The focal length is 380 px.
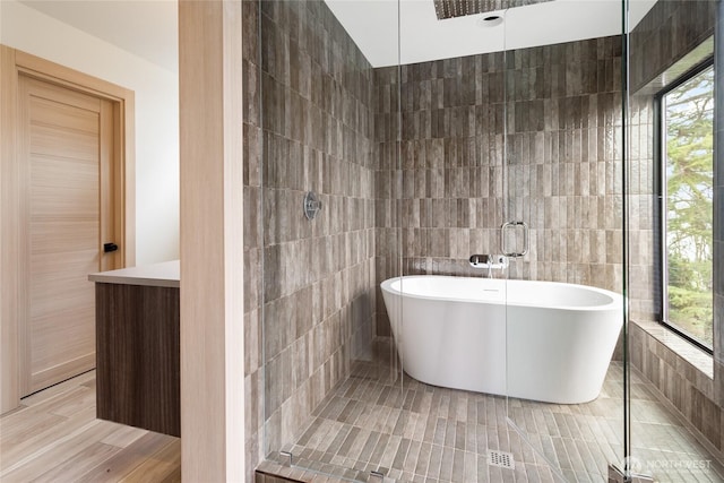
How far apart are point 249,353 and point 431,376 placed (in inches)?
46.4

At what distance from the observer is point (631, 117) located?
1240 mm

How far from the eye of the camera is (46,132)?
2.55 m

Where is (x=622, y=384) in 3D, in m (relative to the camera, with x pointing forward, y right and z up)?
(1.30, 0.89, -0.49)

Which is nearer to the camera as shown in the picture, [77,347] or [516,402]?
[516,402]

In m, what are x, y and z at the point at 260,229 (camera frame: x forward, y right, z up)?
(1.53, -0.41, 0.05)

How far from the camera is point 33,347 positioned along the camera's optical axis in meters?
2.48

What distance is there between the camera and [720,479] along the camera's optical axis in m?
1.08

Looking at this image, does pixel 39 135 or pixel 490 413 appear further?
pixel 39 135

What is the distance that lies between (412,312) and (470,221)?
69 centimetres

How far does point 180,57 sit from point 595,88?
1.63 metres

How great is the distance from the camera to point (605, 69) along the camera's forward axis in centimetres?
149

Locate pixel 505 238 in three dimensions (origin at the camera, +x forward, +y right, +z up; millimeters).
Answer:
(2148, 806, 19)

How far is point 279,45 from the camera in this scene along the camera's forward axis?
1613 mm

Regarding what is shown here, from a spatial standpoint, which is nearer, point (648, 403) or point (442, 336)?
point (648, 403)

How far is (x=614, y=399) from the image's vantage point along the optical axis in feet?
4.52

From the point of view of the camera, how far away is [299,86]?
1698 mm

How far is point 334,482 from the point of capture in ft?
4.69

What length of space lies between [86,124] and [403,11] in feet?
7.87

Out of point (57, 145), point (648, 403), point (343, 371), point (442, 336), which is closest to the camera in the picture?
point (648, 403)

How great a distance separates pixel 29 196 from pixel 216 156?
1.99 metres

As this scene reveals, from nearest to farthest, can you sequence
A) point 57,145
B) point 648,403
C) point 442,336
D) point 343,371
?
point 648,403
point 343,371
point 442,336
point 57,145

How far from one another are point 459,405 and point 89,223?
2862 millimetres
